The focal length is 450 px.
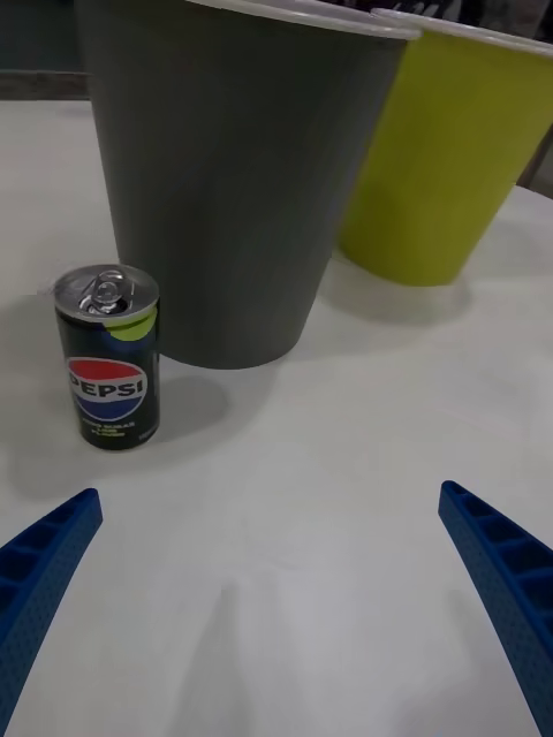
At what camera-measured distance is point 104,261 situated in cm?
43.7

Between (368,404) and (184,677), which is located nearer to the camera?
(184,677)

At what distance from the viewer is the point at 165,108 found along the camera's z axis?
226mm

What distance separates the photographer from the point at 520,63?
0.35m

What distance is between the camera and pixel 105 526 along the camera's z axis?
0.797ft

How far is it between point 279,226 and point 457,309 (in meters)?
0.28

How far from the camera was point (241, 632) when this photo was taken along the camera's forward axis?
0.703ft

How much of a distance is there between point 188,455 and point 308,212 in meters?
0.17

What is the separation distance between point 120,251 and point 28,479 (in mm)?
167

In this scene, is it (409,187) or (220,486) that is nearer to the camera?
(220,486)

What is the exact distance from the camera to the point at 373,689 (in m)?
0.20

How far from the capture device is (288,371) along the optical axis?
1.189ft

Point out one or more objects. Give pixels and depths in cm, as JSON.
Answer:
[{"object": "green bin", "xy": [445, 161], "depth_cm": 40.8}, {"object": "gray bin", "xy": [241, 173], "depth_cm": 24.4}, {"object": "can", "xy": [110, 357], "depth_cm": 23.0}]

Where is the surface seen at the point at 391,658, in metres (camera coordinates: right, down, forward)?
(0.056, 0.139, 0.216)

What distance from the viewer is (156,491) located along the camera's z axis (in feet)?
0.87

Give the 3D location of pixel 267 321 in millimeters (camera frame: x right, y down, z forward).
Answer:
(-5, -36, 332)

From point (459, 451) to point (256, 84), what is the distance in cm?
26.6

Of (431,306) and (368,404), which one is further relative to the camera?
(431,306)
